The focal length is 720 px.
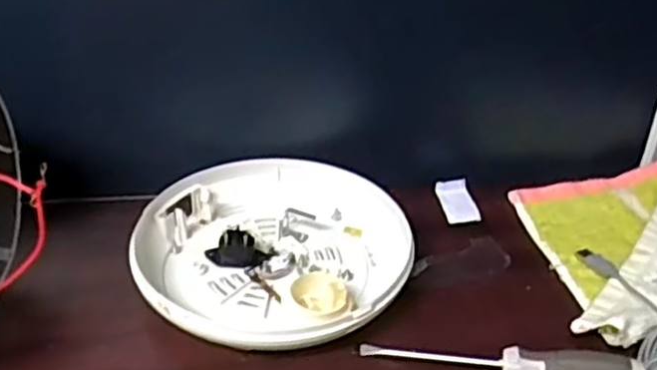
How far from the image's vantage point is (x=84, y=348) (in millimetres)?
483

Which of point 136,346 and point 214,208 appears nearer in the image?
point 136,346

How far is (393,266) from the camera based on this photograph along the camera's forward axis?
0.557 meters

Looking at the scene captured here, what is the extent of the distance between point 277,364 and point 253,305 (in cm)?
4.8

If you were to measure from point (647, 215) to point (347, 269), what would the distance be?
274 millimetres

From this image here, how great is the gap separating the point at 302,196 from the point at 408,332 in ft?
0.543

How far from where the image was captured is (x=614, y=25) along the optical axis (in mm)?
642

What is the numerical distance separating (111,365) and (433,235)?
0.275 meters

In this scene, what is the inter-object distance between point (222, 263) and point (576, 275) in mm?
276

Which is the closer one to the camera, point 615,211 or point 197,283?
point 197,283

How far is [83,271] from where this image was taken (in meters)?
0.553

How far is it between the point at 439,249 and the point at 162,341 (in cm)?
23.3

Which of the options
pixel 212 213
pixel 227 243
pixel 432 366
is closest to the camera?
pixel 432 366

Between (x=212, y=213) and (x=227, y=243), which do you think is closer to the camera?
(x=227, y=243)

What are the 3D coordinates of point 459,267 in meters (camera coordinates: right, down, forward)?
(0.104, 0.066, 0.572)

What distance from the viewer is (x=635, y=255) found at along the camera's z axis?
57.4 centimetres

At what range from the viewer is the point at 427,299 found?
54.0cm

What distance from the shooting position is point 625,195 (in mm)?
637

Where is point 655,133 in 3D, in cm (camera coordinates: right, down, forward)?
(30.2, -4.8, 65.8)

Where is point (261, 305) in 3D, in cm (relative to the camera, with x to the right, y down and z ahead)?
(-4.7, 8.5, 50.8)

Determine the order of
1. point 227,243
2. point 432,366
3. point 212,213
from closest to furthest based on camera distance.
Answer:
point 432,366
point 227,243
point 212,213

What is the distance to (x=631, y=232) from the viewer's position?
60.5 centimetres

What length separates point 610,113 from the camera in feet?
2.195
